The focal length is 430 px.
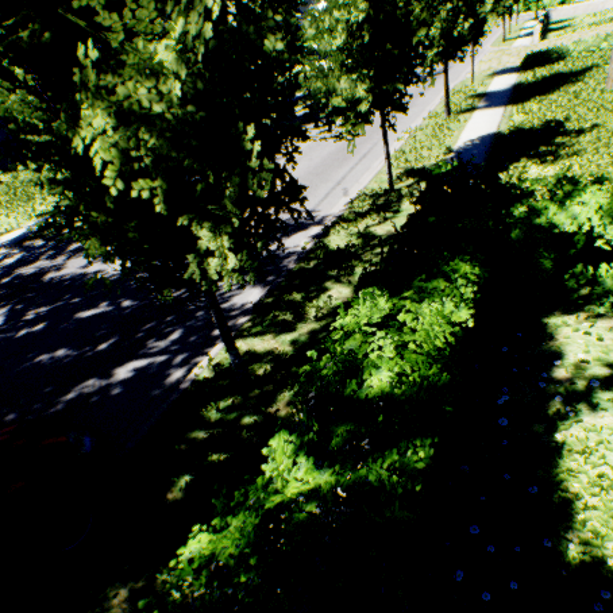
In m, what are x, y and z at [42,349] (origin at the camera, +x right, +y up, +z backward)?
(-5.05, -0.85, -8.83)

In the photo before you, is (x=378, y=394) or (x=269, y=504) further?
(x=378, y=394)

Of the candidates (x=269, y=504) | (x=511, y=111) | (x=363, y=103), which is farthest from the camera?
(x=511, y=111)

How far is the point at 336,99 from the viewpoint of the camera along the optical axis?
9.63 metres

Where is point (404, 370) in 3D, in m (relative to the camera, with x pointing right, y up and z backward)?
(0.86, -0.56, -3.66)

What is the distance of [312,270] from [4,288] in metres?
8.52

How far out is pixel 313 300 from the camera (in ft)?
25.3

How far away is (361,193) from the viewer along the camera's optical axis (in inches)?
474

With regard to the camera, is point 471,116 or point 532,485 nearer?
point 532,485

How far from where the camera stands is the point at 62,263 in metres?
12.7

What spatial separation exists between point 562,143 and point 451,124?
542 cm

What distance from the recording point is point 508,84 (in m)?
20.5

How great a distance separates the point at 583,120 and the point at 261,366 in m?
12.8

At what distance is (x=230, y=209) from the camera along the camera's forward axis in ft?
12.2

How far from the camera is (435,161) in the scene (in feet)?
42.6

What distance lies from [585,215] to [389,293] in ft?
9.65

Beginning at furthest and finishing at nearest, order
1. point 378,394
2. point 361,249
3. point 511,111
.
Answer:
point 511,111 → point 361,249 → point 378,394

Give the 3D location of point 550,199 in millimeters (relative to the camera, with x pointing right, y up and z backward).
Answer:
(3544, 1549, -6039)

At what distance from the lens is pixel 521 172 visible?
1076cm

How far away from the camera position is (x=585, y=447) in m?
3.99

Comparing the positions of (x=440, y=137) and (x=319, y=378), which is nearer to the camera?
(x=319, y=378)

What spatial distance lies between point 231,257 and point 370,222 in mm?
6871

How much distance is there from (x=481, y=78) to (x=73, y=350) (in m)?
23.9
